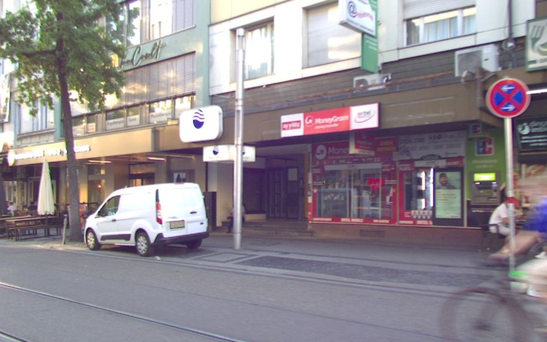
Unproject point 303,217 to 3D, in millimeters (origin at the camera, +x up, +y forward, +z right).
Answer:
(-1768, 20007, 1169)

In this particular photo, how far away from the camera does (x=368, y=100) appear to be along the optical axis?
12.3m

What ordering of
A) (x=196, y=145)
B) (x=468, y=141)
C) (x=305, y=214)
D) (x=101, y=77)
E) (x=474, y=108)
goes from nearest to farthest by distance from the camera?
(x=474, y=108)
(x=468, y=141)
(x=196, y=145)
(x=101, y=77)
(x=305, y=214)

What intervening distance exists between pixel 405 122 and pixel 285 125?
11.3 ft

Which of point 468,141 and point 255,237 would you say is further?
point 255,237

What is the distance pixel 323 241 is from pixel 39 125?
2012cm

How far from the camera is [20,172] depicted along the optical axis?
28.7m

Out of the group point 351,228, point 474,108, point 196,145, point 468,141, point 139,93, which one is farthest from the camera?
point 139,93

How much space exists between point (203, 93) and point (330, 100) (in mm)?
7574

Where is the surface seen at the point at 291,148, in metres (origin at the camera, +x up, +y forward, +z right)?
(0.74, 18.13, 0.64)

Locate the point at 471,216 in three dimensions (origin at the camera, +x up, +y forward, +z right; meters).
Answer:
(-1.12, 13.02, 5.07)

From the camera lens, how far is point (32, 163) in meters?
23.6

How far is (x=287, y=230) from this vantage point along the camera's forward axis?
676 inches

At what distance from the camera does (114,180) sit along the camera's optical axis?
77.9 ft

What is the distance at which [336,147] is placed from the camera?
1580 cm

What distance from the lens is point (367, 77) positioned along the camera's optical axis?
1433 centimetres

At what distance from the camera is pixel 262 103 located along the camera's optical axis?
17937 millimetres

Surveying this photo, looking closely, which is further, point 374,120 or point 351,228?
point 351,228

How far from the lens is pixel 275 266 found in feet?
36.4

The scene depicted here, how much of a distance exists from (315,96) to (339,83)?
2654mm

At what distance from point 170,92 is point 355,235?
10017 mm

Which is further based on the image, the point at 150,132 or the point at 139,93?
the point at 139,93

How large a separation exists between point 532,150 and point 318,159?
627 centimetres
